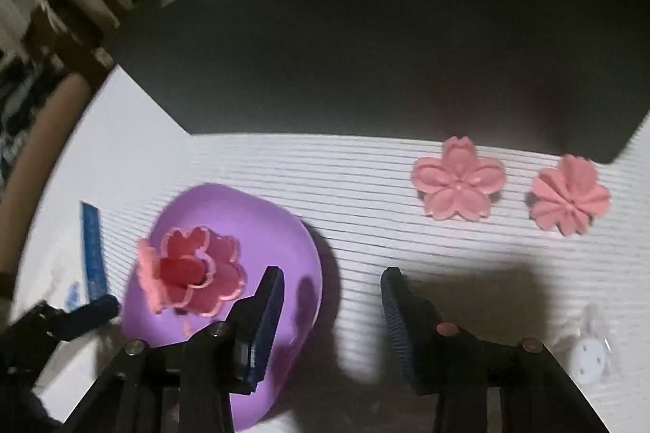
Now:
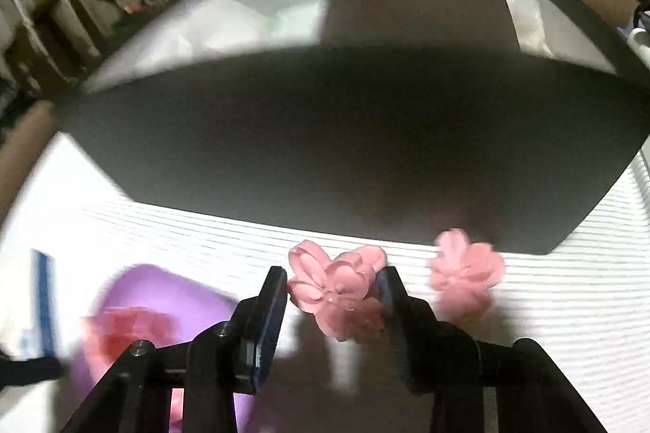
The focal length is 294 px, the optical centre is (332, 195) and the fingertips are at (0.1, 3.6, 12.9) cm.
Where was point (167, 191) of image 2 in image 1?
[229, 117]
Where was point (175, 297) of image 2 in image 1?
[239, 218]
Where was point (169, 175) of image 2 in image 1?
[229, 100]
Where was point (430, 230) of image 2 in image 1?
[498, 135]
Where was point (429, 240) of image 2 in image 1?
[504, 144]
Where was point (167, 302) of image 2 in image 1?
[230, 224]
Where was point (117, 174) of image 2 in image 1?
[175, 105]
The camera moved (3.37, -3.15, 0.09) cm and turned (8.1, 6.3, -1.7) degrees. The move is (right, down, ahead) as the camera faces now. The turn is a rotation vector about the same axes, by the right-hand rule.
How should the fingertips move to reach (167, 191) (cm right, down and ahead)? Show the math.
In image 1: (229, 117)
Lens distortion: too large to triangulate
Depth ≈ 19.4 cm
Right of the camera ≈ -12.2 cm
Down from the camera ≈ -0.3 cm
Offset = (right, down, depth) − fingertips = (-12.2, -0.3, 19.4) − (0.1, 3.6, 12.9) = (-12.3, -3.9, 6.5) cm
Between the fingers? no
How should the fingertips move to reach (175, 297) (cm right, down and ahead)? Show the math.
In image 1: (239, 218)
Lens distortion: too large to triangulate
Depth ≈ 15.3 cm
Right of the camera ≈ -9.5 cm
Down from the camera ≈ 6.2 cm
Offset = (right, down, depth) − fingertips = (-9.5, 6.2, 15.3) − (0.1, 3.6, 12.9) = (-9.6, 2.6, 2.4) cm
Between the fingers? no
